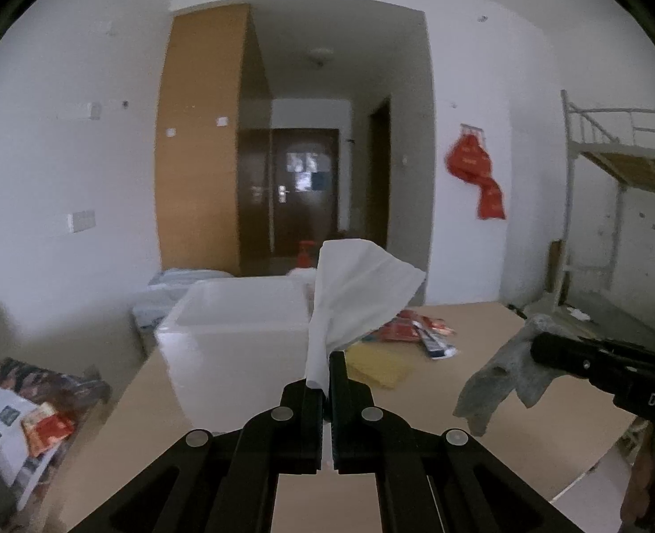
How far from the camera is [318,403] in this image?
3.32 inches

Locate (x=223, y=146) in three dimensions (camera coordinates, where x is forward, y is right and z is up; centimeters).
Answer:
(153.1, -65.0, 76.9)

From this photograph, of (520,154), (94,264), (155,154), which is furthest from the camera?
(520,154)

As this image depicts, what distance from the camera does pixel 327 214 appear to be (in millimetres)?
4186

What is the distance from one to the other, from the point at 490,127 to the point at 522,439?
2049 mm

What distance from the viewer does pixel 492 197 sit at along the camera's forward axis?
5.336ft

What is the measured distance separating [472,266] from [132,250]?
7.443 ft

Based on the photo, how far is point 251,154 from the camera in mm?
2080

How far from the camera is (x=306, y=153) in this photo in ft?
12.80

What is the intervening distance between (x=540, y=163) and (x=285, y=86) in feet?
10.38

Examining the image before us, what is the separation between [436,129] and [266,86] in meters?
2.18

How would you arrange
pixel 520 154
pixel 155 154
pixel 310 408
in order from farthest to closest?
pixel 520 154
pixel 155 154
pixel 310 408

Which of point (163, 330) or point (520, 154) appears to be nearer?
point (163, 330)

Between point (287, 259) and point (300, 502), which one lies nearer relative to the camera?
point (300, 502)

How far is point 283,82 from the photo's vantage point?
2981 mm

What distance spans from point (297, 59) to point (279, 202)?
2.16 meters

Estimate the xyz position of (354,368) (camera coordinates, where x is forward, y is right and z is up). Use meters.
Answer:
(0.453, 0.047, -0.177)

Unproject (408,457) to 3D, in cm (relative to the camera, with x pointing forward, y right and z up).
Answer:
(5.7, 2.2, -5.0)

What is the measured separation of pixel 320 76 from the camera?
9.317 ft

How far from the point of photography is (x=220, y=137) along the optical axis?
1512 mm

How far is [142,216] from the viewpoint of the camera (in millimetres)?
1393

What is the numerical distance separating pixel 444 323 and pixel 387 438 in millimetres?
556

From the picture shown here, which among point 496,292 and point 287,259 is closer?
point 496,292
